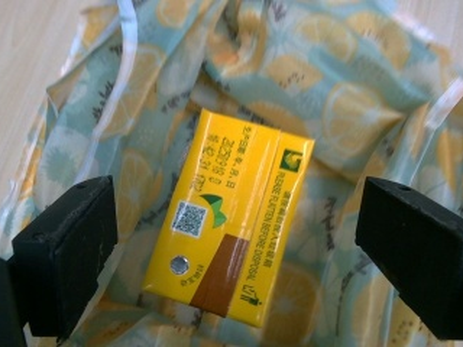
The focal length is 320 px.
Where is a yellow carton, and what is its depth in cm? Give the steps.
Pixel: (219, 249)
Endpoints: (202, 307), (259, 127)
Apparent size = √((259 - 202)² + (307 - 127)²) = 189 px
Actual size ≈ 6.1 cm
Distance from the camera = focal length × actual size / apparent size = 320 × 6.1 / 189 = 10.3 cm
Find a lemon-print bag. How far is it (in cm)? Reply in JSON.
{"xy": [317, 68], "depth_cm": 16.8}
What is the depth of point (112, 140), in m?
0.13
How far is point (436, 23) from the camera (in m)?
0.23
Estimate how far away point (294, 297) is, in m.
0.20
